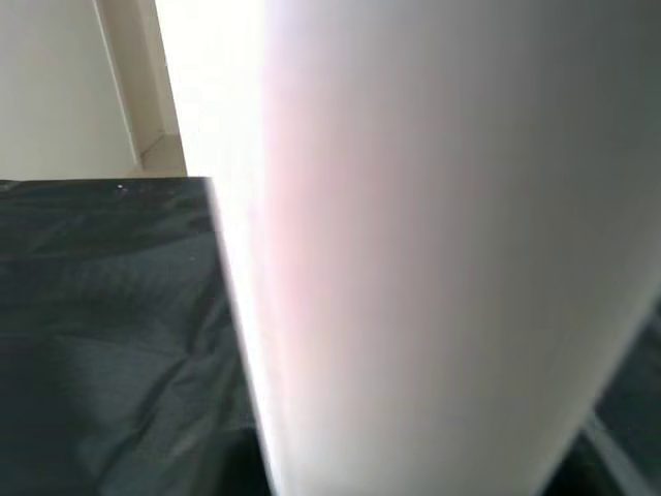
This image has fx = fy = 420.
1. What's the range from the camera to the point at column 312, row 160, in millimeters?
37 millimeters
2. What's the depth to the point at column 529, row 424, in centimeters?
5.3 centimeters
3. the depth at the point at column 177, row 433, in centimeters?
23.1 centimeters
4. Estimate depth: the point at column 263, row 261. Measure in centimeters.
4.2 centimeters
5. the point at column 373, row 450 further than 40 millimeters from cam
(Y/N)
Y
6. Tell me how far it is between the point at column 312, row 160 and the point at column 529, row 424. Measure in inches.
1.7 inches
